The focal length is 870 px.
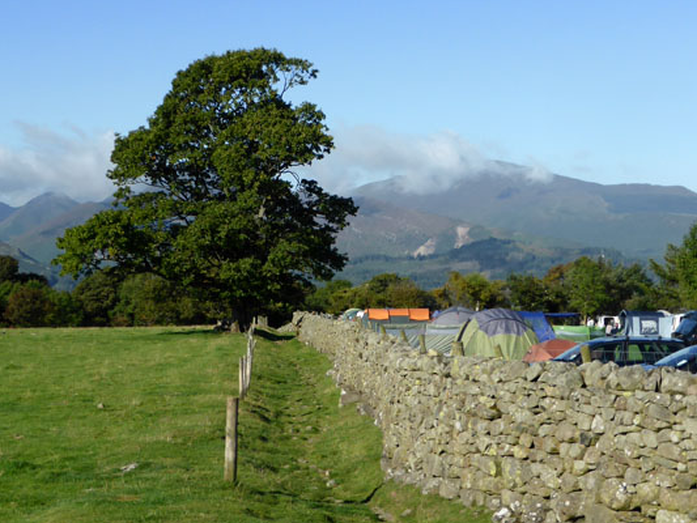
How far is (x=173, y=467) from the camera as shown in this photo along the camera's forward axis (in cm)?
1737

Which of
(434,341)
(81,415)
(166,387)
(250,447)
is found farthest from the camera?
(434,341)

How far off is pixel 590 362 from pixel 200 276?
38.8 meters

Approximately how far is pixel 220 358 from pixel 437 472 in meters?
21.6

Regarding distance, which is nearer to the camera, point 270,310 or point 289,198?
point 289,198

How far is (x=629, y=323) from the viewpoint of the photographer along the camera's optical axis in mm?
42713

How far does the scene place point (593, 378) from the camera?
13127 mm

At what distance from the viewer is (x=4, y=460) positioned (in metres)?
18.0

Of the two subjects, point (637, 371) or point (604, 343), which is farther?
point (604, 343)

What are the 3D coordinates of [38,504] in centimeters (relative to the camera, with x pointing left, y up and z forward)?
(531, -415, 1490)

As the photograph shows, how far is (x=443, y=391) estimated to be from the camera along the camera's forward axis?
17.3 metres

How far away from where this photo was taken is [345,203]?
5353 centimetres

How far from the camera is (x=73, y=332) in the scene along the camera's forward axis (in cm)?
5558

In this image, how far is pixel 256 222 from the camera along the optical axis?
5033 centimetres

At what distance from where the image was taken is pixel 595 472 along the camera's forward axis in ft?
42.1

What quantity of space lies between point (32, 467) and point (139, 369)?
16.9m

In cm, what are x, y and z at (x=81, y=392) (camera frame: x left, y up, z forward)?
(858, -422, 2787)

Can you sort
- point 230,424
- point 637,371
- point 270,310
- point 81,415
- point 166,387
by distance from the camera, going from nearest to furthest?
point 637,371, point 230,424, point 81,415, point 166,387, point 270,310

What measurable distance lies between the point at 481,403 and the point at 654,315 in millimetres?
33687

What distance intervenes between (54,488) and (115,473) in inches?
53.6

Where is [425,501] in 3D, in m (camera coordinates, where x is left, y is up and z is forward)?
(-1.39, -4.34, 16.06)

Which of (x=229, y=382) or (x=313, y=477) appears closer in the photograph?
(x=313, y=477)

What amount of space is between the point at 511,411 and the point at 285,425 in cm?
1096
